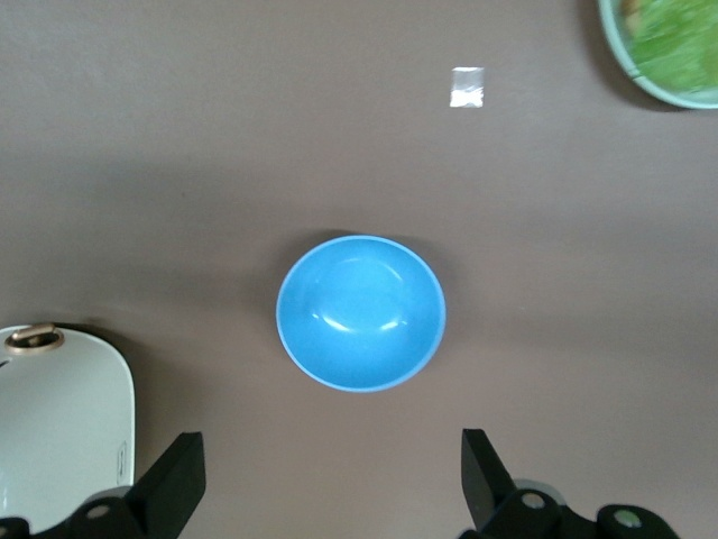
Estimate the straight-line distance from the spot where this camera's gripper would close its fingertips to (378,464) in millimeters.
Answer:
319

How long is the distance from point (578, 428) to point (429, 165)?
30.7 cm

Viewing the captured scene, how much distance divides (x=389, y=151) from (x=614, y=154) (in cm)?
18.9

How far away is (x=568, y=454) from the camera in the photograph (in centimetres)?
44.9

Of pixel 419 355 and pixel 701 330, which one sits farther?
pixel 701 330

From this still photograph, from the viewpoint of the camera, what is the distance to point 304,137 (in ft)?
1.176

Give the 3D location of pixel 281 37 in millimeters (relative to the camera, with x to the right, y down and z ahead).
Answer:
(-63, -182, 332)

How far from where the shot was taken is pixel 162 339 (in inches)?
16.21

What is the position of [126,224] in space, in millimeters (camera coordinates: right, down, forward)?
(-206, -44, 377)

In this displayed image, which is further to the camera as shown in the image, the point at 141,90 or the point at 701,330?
the point at 701,330

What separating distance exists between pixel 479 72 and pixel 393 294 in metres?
0.197

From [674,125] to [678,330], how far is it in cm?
19.1

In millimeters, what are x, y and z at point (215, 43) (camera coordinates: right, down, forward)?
(-113, -178, 333)

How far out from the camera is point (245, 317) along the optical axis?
16.03 inches

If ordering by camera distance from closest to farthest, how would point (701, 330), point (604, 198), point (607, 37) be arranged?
point (607, 37)
point (604, 198)
point (701, 330)

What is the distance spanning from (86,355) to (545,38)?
0.461 meters

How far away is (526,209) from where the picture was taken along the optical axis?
14.87 inches

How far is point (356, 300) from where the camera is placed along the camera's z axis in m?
0.395

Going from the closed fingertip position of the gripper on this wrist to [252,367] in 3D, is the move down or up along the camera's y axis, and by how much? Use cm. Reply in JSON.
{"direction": "down", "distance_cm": 2.9}

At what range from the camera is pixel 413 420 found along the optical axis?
43.8 centimetres

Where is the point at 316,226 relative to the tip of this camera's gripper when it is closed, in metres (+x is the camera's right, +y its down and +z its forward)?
(-0.030, -0.104, 0.218)

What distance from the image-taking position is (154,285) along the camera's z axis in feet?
1.299

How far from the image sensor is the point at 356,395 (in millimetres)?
431

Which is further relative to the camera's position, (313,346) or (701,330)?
(701,330)

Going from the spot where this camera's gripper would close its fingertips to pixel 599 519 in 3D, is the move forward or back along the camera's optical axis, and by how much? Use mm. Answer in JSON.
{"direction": "back", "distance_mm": 67}

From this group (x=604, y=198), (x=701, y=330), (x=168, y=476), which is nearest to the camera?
(x=168, y=476)

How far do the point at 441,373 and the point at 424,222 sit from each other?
150mm
